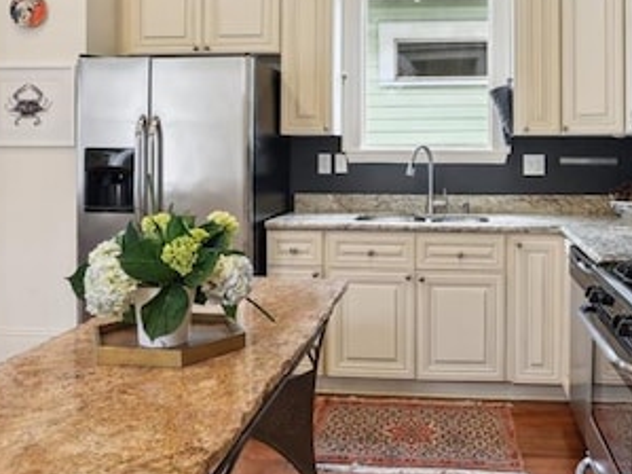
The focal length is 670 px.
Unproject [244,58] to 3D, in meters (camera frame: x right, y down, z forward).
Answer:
(-0.34, -0.88, 3.30)

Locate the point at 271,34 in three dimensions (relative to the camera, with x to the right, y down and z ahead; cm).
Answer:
(-24, -113, 373)

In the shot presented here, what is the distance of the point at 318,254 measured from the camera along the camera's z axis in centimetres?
348

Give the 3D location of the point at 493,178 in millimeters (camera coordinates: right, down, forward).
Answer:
(1043, -339, 3831)

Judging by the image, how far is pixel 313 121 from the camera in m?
3.72

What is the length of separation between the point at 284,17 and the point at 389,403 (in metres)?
2.13

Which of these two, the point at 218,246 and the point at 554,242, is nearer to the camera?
the point at 218,246

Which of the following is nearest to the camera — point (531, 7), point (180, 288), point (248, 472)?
point (180, 288)

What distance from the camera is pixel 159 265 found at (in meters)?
1.49

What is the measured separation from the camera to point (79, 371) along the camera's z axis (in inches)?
60.1

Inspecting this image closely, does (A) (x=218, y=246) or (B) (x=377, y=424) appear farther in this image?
(B) (x=377, y=424)

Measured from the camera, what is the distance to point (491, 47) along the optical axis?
148 inches

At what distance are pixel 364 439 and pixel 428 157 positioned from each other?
1.60m

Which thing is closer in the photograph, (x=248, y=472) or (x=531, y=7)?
(x=248, y=472)

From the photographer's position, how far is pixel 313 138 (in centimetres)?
404

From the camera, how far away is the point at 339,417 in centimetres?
331

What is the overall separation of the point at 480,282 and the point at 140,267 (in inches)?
86.7

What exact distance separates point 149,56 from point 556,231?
2225 millimetres

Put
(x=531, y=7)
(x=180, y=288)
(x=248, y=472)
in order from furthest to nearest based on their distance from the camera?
(x=531, y=7), (x=248, y=472), (x=180, y=288)

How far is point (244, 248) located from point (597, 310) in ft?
5.83

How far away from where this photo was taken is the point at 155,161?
3421 millimetres

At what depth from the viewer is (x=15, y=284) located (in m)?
3.93

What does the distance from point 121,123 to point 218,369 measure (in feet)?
7.54
